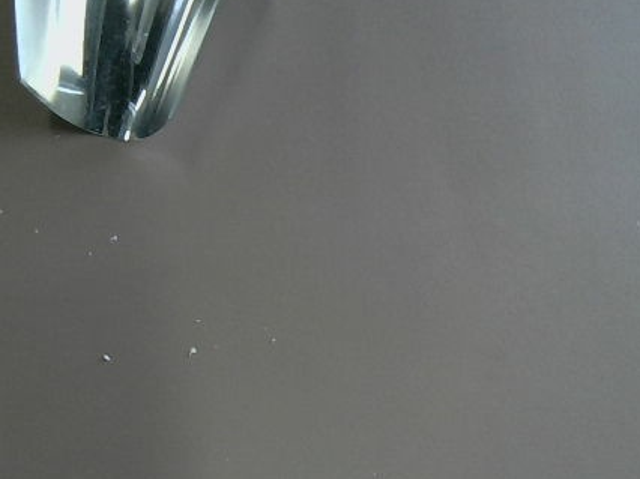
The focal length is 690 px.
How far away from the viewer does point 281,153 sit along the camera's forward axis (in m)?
0.331

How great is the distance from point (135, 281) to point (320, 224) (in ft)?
0.296

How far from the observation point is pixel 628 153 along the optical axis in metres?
0.330

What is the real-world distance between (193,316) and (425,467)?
0.132m

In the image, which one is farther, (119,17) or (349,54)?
(349,54)

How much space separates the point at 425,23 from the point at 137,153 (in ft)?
0.492

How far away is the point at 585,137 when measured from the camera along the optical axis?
1.083 ft

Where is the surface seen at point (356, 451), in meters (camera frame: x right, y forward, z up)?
(0.017, 0.327, -0.100)

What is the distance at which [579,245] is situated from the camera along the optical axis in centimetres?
32.9

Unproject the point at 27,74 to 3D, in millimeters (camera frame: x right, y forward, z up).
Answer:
(-125, 308, 71)

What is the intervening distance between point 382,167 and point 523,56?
3.43 inches

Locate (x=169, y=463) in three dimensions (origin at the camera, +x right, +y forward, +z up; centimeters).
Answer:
(-7.0, 32.7, -10.5)

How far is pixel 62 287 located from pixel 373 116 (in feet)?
0.544

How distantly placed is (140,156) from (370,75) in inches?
4.51

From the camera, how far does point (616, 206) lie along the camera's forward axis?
329mm

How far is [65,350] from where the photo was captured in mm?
329

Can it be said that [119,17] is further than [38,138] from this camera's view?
No

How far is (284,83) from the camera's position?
33.2 cm

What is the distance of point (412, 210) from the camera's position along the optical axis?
0.330 meters

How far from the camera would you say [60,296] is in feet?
1.082
